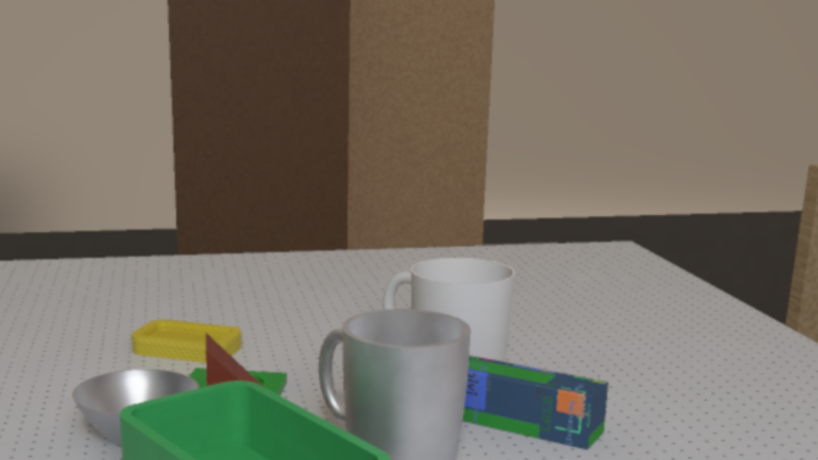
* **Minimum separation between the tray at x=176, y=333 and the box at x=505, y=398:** 8 inches
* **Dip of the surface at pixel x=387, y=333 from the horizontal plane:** 89°
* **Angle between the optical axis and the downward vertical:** 77°
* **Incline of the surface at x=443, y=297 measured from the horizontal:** 87°
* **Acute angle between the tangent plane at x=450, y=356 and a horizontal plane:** 89°
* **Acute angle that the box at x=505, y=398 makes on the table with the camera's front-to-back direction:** 63°
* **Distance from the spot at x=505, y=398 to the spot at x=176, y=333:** 13 inches
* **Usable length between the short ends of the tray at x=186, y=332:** 3 inches
